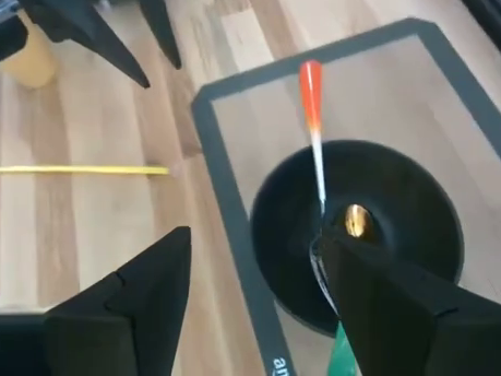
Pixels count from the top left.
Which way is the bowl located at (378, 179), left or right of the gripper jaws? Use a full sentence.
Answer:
Horizontally, the bowl is offset from the gripper to the right.
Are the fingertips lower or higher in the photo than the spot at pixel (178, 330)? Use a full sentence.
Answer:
In the photo, the fingertips appear higher than the spot at pixel (178, 330).
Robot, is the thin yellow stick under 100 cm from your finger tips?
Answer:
Yes
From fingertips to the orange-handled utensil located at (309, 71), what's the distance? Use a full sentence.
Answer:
The gap from the gripper tips to the orange-handled utensil located at (309, 71) is around 19.8 cm.
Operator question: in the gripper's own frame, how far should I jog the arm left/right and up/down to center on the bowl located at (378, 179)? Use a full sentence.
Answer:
The sideways and vertical offset from the gripper's axis to the bowl located at (378, 179) is 11.4 cm right and 4.3 cm down.
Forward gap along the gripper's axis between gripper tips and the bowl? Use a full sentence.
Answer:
The fingertips would draw level with the bowl after a forward move of 17.3 cm.
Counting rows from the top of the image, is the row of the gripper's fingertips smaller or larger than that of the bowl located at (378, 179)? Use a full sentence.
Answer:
The row number is larger for the gripper's fingertips.
